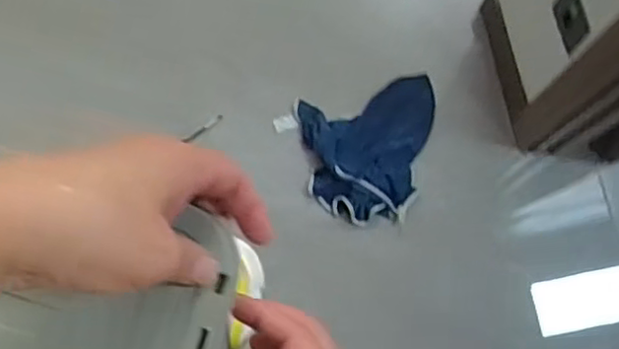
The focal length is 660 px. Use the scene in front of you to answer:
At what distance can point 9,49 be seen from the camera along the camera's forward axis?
1570mm

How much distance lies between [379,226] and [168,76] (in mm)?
730

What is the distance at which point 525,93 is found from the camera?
114.0 centimetres

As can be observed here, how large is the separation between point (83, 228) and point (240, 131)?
1.012m

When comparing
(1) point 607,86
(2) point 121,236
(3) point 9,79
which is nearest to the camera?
(2) point 121,236

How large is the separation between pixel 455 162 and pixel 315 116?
0.412 m

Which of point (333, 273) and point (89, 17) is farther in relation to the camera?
point (89, 17)

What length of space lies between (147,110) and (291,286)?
2.194ft

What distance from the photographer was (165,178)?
0.851 feet

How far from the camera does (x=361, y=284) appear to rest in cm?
121.3

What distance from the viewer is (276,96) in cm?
125.2

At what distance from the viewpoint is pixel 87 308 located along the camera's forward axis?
321 millimetres

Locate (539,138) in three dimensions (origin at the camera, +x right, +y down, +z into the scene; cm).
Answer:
(41.9, -6.5, 119.7)

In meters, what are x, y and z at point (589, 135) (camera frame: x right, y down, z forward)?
(0.486, -0.068, 1.141)

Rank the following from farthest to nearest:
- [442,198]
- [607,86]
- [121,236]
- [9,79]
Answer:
[9,79]
[442,198]
[607,86]
[121,236]

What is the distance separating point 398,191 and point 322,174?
144 mm

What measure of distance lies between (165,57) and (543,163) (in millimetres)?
937

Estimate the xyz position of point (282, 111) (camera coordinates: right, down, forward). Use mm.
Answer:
(-51, -118, 1244)

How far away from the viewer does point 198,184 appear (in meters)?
0.286

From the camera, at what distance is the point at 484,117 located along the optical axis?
138.7 cm

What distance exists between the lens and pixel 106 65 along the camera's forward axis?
5.393 feet

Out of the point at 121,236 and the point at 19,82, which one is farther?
the point at 19,82
